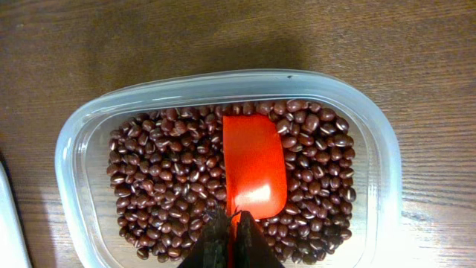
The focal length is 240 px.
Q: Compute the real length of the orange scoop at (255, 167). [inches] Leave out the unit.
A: 2.0
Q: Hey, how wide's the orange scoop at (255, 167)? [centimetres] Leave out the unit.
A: 2.9
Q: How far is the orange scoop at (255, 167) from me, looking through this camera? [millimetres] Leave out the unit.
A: 114
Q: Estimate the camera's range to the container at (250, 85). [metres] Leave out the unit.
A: 0.100
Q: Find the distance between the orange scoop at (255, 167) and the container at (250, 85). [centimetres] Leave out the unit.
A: 3.9
